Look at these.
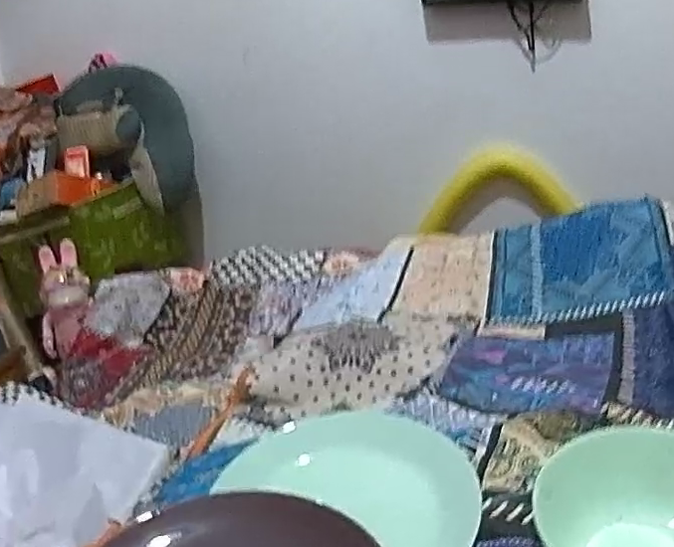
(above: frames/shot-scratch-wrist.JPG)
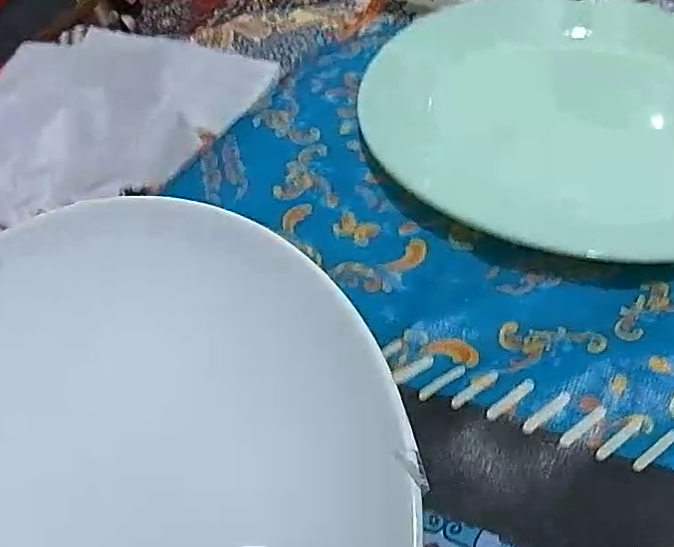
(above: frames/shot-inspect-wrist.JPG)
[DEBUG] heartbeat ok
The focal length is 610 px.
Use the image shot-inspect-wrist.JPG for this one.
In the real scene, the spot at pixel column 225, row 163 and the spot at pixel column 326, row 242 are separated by 0.2 feet, point to point.
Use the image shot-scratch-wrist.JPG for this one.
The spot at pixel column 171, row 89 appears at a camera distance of 5.7 feet.
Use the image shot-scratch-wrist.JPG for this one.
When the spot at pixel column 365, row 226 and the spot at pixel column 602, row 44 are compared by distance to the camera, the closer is the spot at pixel column 602, row 44.
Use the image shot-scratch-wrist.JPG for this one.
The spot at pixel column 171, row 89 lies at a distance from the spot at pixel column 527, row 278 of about 4.3 feet.
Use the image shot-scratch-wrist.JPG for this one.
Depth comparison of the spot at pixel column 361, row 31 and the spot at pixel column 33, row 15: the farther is the spot at pixel column 33, row 15.
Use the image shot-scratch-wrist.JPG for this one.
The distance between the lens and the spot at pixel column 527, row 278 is 2.7 feet.
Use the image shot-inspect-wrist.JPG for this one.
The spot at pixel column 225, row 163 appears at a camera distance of 0.8 feet.
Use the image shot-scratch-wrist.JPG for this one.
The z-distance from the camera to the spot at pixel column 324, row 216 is 5.9 feet.
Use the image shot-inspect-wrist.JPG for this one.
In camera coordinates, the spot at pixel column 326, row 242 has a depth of 0.7 feet.
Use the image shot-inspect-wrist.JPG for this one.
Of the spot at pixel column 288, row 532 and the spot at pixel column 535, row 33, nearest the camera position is the spot at pixel column 288, row 532.
